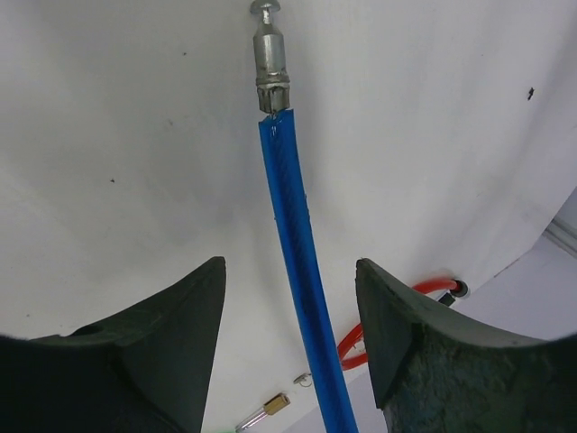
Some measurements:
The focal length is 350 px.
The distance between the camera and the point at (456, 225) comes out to 35 centimetres.
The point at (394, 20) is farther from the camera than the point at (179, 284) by 3 centimetres.
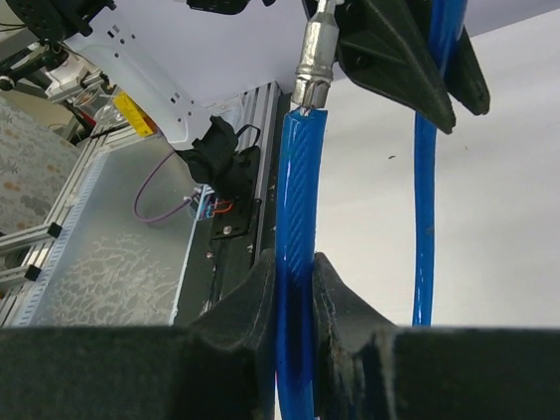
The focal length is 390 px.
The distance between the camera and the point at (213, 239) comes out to 65 centimetres.
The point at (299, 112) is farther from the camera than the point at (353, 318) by 3 centimetres.
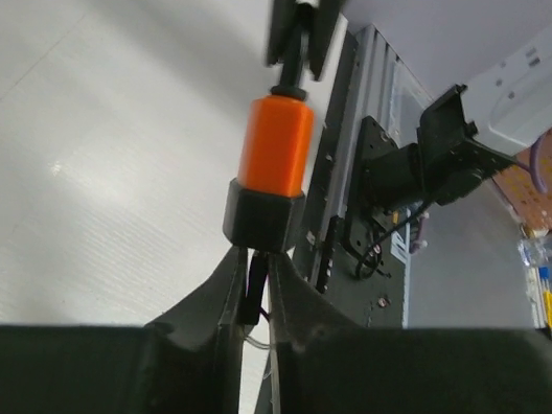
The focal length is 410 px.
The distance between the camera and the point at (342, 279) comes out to 39 centimetres.
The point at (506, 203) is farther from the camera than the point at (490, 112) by 49 centimetres.
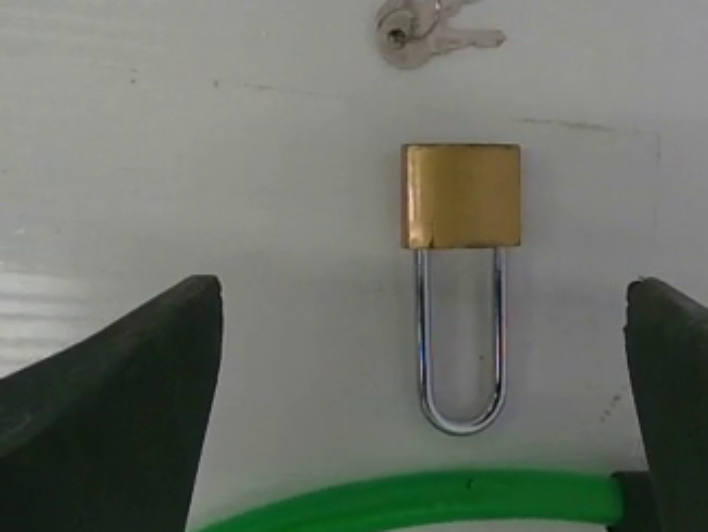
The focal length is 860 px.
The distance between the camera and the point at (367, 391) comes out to 22 centimetres.
